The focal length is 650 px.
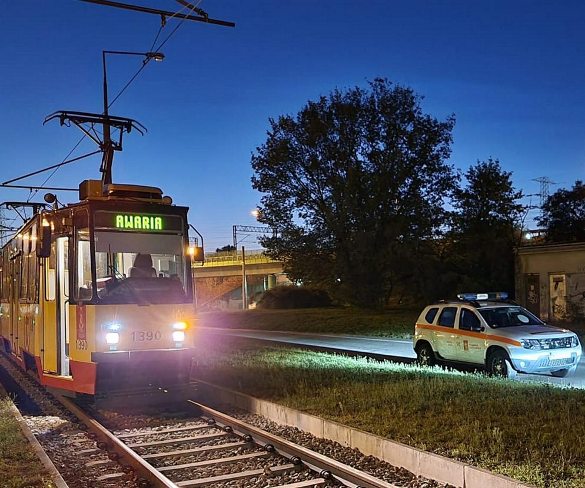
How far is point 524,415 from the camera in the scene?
8.66 m

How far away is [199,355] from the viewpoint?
64.1 ft

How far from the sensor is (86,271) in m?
10.6

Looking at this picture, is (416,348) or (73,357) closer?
(73,357)

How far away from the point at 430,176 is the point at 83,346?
30.8 m

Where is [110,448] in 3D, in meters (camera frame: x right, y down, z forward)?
(-2.46, 2.77, 8.80)

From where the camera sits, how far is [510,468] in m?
6.42

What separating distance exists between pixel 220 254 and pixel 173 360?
6897 cm

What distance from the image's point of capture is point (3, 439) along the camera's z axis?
885cm

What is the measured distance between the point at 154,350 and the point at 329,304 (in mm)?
45198

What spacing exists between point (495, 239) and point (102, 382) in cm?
2916

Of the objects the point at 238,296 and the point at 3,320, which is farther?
the point at 238,296

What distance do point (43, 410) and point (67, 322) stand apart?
78.6 inches

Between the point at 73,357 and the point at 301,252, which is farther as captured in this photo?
the point at 301,252

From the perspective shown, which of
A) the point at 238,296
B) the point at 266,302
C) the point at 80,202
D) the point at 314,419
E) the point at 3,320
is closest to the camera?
the point at 314,419

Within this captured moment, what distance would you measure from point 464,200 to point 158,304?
1189 inches

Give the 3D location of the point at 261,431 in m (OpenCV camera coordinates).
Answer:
(-0.43, 2.59, 8.96)

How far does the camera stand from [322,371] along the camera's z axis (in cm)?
1370

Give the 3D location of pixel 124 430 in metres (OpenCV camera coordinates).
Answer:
(-2.56, 2.84, 9.88)

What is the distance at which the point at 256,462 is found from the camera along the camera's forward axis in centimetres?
786

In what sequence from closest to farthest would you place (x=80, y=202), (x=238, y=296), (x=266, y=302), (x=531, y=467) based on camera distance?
(x=531, y=467) → (x=80, y=202) → (x=266, y=302) → (x=238, y=296)

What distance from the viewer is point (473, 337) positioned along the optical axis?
46.9 feet

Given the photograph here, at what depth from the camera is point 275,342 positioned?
26.0 metres
